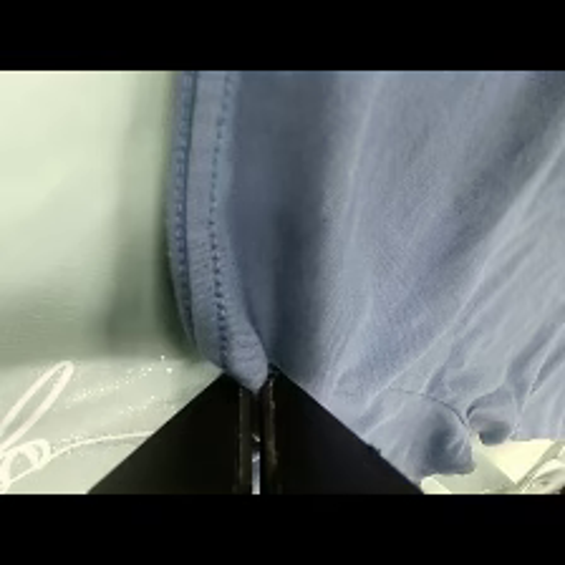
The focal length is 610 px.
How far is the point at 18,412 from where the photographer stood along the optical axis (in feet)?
0.474

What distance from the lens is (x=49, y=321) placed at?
13.4 cm

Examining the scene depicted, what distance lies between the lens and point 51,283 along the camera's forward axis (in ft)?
0.425

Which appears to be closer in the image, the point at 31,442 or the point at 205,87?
the point at 205,87

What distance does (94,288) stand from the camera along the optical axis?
0.445 feet

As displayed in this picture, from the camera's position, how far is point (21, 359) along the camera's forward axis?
13.6 cm

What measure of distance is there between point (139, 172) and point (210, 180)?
0.015 m

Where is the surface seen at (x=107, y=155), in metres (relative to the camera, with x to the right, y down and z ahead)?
(-0.031, -0.027, 0.120)

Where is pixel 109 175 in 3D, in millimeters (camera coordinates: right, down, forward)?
(-31, -24, 122)

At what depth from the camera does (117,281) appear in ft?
0.452

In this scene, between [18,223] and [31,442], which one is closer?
[18,223]

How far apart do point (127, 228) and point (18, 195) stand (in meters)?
0.024

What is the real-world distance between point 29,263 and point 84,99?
0.036 meters

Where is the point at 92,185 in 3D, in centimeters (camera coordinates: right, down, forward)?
(-3.4, -2.2, 12.2)

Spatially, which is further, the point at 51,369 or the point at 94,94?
the point at 51,369

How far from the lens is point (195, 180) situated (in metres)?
0.130

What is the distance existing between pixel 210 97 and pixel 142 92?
0.045ft

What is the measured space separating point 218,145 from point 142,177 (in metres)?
0.017

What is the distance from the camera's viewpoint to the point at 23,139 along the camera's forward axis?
0.110 meters

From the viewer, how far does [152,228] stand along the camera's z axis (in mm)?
135
